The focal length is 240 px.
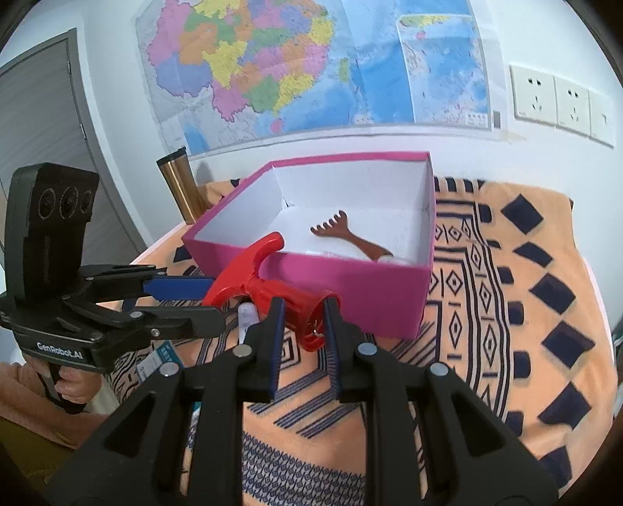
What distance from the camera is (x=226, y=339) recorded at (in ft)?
0.885

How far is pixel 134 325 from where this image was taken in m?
0.092

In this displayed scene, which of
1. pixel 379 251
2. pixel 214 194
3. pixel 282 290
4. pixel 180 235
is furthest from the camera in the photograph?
pixel 214 194

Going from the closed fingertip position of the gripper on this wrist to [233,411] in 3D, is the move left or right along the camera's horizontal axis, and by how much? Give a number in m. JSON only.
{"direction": "left", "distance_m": 0.019}

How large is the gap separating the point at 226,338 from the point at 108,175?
143.5cm

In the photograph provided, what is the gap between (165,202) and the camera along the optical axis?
964 mm

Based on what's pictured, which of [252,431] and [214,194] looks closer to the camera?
[252,431]

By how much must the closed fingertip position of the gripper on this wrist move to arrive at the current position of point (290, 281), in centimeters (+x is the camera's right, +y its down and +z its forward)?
(-1.2, -0.1, 10.2)

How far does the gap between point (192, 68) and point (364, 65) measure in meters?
0.448

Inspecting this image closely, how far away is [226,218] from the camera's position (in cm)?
36.2

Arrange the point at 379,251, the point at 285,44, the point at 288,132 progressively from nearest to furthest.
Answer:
the point at 379,251, the point at 285,44, the point at 288,132

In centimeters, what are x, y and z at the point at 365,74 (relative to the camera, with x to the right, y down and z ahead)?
(10.4, -27.8, 31.0)

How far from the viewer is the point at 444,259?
28.5 cm

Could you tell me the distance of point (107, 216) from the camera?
3.594 ft

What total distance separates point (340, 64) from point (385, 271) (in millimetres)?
358

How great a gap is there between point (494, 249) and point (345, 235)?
0.230 metres

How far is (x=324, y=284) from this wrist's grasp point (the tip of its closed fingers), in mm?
84

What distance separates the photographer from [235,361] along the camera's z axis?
7.0 centimetres

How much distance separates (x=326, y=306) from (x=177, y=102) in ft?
2.409

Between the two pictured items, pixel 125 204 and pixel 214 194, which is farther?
pixel 125 204

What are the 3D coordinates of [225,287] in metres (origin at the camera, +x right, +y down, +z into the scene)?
(-0.053, 0.030, 0.160)

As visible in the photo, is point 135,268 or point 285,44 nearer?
point 135,268

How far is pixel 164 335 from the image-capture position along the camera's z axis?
10.3cm

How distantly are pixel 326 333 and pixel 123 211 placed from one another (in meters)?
1.594

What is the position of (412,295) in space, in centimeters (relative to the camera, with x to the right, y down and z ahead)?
(8.7, 4.0, 17.2)

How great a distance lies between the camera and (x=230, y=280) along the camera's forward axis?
16.2 centimetres

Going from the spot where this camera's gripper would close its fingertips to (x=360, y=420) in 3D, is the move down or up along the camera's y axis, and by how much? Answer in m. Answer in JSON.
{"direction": "down", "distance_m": 0.115}
